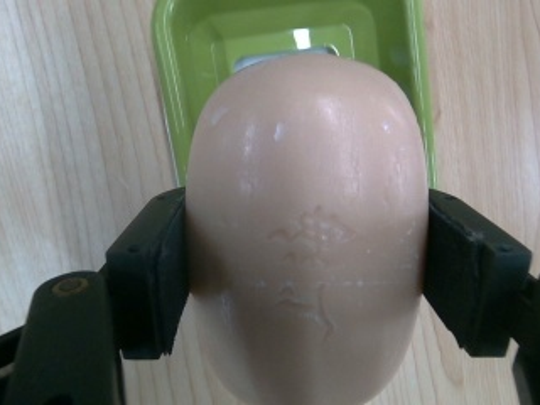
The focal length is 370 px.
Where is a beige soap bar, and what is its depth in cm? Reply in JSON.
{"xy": [307, 203], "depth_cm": 7.5}
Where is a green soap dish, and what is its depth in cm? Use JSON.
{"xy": [215, 36], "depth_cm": 14.1}
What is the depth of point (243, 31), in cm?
14.4
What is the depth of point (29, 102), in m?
0.15
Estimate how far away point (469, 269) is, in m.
0.07
